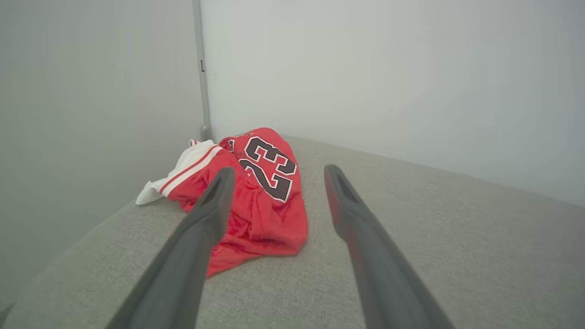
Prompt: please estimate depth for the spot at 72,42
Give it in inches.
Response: 16in

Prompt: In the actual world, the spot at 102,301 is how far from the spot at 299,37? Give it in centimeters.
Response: 66cm

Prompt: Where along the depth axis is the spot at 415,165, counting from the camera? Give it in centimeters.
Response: 46cm

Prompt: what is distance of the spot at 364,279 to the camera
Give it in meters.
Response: 0.06m

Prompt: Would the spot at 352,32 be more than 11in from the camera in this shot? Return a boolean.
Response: True

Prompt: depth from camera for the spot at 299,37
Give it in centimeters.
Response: 62cm

